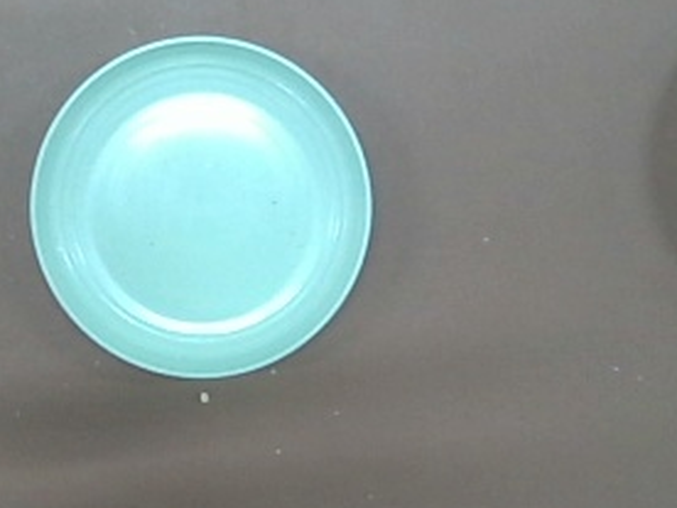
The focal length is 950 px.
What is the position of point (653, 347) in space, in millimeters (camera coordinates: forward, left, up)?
(624, -196, -60)

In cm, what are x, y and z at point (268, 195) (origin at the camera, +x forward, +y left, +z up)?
(57.2, 4.3, 3.5)

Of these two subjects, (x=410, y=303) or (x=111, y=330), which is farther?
(x=410, y=303)

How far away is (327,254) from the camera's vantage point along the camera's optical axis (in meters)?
0.573

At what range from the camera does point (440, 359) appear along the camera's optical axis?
0.606m

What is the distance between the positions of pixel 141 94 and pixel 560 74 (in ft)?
0.827

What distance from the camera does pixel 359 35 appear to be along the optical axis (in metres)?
0.578

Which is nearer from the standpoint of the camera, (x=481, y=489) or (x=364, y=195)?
(x=364, y=195)

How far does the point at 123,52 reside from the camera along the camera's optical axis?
55.9 centimetres

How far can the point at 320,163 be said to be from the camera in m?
0.569

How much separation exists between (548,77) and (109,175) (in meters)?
0.270

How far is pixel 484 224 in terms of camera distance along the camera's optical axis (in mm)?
601

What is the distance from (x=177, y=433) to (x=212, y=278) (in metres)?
0.102

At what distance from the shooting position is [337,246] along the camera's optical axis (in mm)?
572

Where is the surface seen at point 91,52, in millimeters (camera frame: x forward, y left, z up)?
(556, 147, 119)

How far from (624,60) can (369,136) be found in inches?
6.30

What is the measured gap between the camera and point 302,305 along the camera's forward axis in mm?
574

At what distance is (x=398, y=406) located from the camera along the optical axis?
605mm

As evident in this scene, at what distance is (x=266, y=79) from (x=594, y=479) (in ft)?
1.078

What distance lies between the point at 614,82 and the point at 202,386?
0.311 meters
